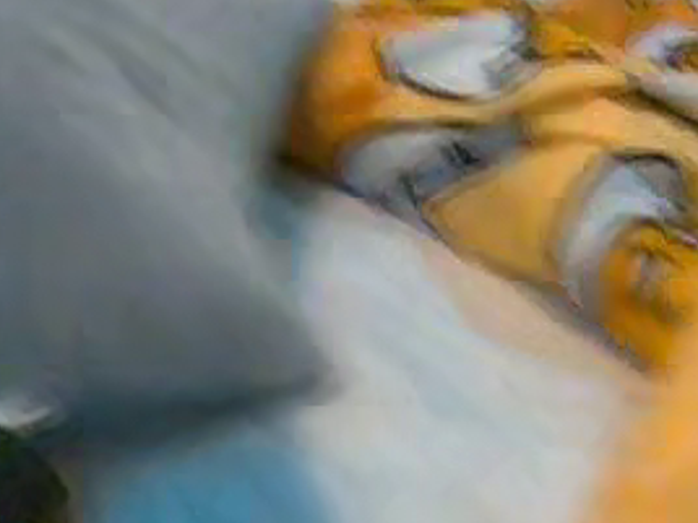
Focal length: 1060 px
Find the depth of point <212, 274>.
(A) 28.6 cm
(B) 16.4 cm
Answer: (A) 28.6 cm
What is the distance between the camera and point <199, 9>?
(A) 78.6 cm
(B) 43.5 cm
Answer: (B) 43.5 cm
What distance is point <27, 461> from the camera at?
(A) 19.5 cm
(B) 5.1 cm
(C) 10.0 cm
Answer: (C) 10.0 cm
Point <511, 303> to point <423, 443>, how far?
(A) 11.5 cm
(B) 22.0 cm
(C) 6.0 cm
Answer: (A) 11.5 cm
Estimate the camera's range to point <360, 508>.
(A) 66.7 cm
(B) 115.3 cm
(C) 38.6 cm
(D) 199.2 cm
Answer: (C) 38.6 cm
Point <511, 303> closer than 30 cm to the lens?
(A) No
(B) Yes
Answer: (A) No
